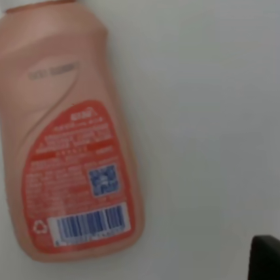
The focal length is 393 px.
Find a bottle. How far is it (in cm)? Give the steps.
Pixel: (65, 150)
Edges: (1, 138), (121, 112)
Size in pixels = sqrt((121 - 1)**2 + (138 - 112)**2) = 123 px
Physical size ~ 4.8 cm
Distance = focal length * physical size / size in pixels = 393 * 4.8 / 123 = 15.3 cm
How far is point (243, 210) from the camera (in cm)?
18.7
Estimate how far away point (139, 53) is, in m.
0.169
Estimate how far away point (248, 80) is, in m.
0.170
